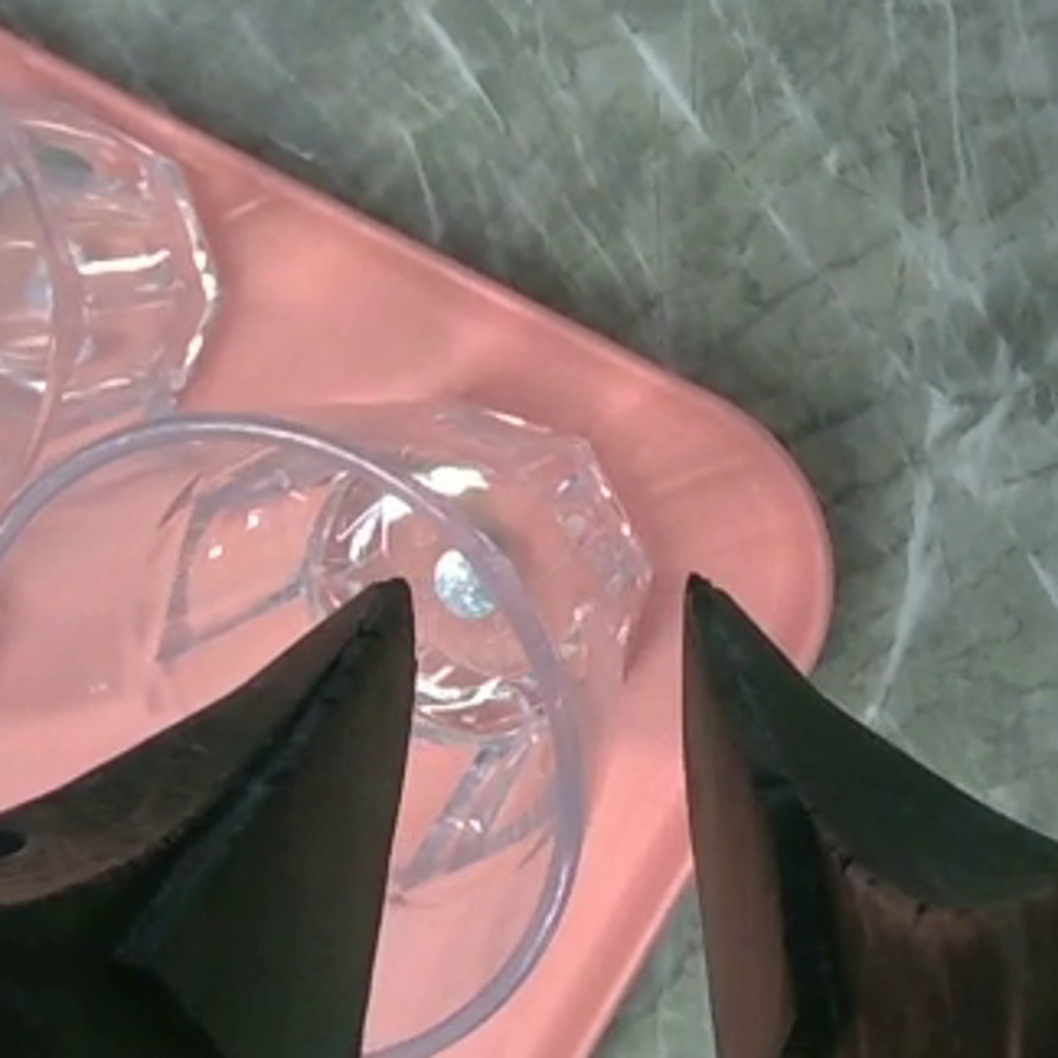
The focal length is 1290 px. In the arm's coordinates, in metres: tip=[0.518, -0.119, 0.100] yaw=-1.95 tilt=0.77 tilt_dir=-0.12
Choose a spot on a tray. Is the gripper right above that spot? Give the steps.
Tray: at (726, 481)
Where the gripper would land: (669, 502)
Gap right in the picture: about 0.010 m
Gap up in the picture: about 0.004 m
Picture right, in the arm's axes = (cos(yaw), sin(yaw)) = (cos(-1.95), sin(-1.95)) = (-0.370, -0.929)
Picture up, in the arm's axes = (-sin(yaw), cos(yaw)) = (0.929, -0.370)
Move = gap right * picture right + gap up * picture up = 0.010 * (-0.370, -0.929) + 0.004 * (0.929, -0.370) = (0.000, -0.011) m
New position = tip + move = (0.518, -0.119) + (0.000, -0.011) = (0.518, -0.130) m
Length of the move = sqrt(0.000^2 + (-0.011)^2) = 0.011 m
Lined up (within 0.02 m)? 0.011 < 0.02, so yes
